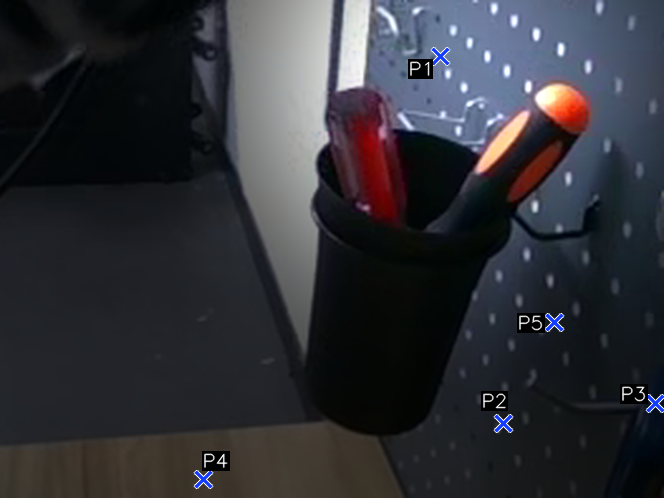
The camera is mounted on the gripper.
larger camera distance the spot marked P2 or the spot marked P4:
spot marked P4
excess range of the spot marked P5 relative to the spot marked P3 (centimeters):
15.9
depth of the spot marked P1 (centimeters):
56.9
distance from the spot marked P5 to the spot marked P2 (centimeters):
8.9
